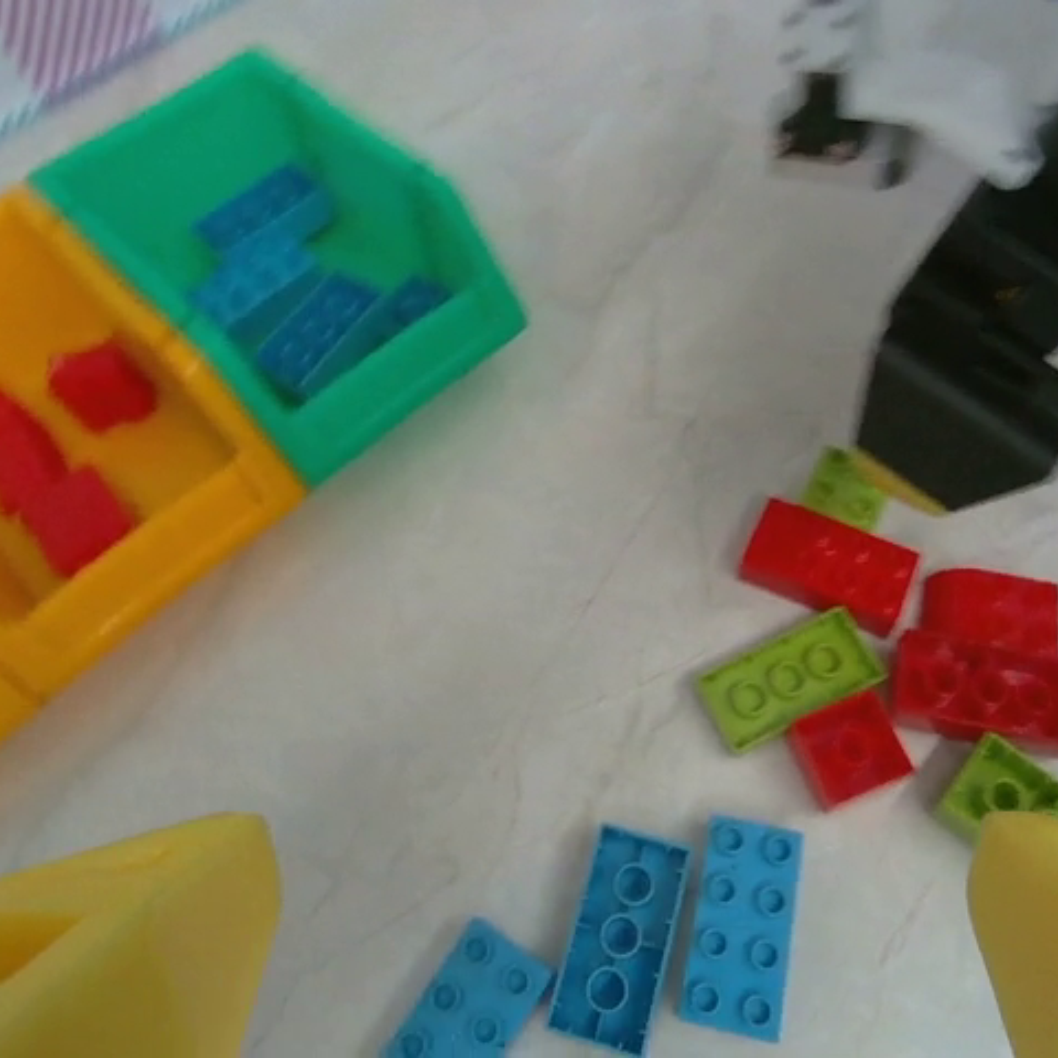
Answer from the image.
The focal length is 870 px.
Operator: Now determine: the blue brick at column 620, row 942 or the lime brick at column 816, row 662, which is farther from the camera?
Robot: the lime brick
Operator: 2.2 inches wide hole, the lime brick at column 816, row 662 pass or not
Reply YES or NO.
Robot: YES
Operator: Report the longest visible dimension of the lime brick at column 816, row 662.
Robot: 6.5 centimeters
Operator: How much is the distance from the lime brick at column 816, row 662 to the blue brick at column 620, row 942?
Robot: 12.2 centimeters
